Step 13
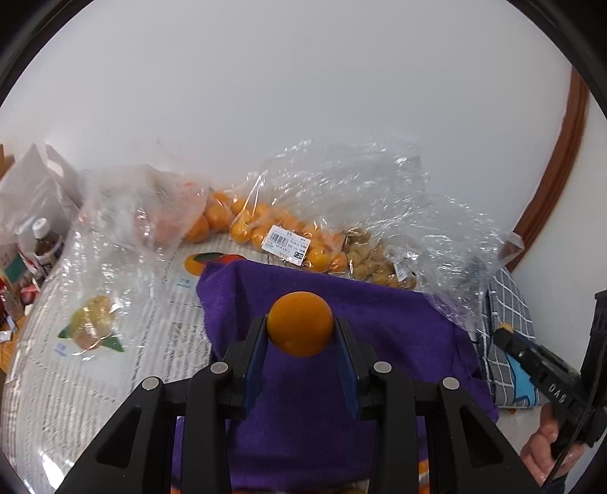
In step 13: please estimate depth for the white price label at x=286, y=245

30.5 cm

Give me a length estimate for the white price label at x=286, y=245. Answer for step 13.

5.8 cm

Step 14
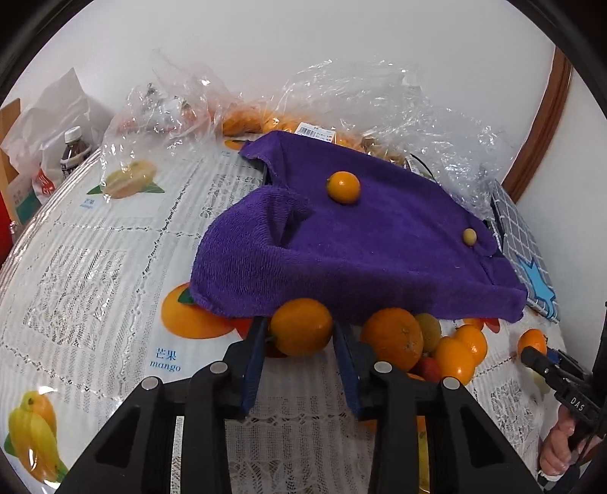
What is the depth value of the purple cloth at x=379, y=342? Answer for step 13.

25.7 cm

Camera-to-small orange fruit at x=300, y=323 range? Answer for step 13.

10.5 cm

